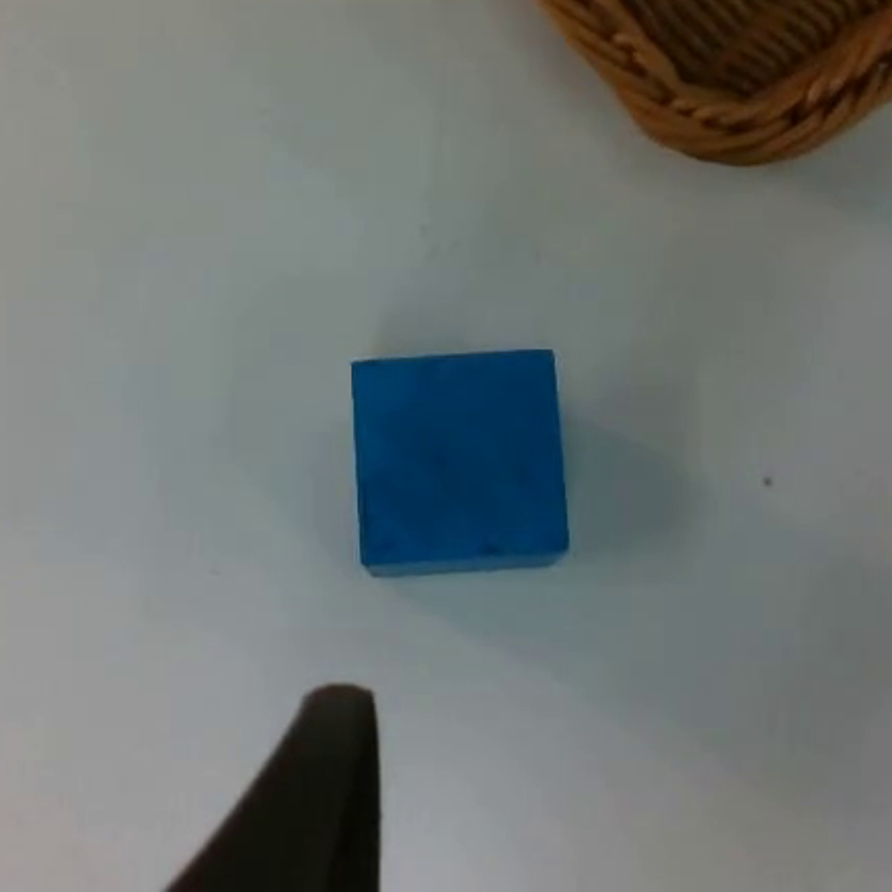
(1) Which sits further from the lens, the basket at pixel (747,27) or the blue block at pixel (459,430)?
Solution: The basket is further.
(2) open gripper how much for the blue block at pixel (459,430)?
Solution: I'd put it at 4.9 cm.
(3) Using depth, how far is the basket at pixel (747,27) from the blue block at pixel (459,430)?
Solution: My estimate is 15.2 cm.
